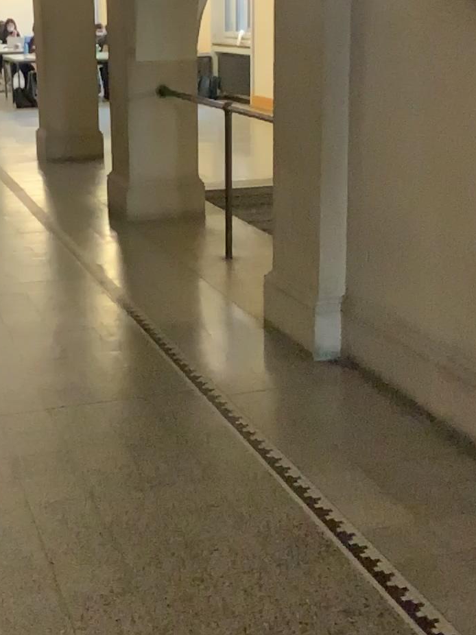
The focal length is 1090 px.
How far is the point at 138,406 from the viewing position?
13.8 feet

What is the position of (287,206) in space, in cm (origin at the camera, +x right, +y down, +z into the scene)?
(22, -50, 489)

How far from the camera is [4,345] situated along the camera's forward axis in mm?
4888

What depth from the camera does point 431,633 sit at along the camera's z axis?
2740mm

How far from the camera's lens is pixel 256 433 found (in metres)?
3.97

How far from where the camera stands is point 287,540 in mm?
3207

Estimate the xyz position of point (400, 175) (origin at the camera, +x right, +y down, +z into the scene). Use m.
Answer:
(0.63, -0.55, 4.20)

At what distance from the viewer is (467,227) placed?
380 cm

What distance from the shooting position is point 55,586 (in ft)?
9.70

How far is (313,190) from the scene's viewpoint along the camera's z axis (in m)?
4.70

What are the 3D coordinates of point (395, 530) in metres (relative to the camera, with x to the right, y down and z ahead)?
(0.46, 0.62, 3.26)

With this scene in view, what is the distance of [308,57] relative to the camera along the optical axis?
4.64m
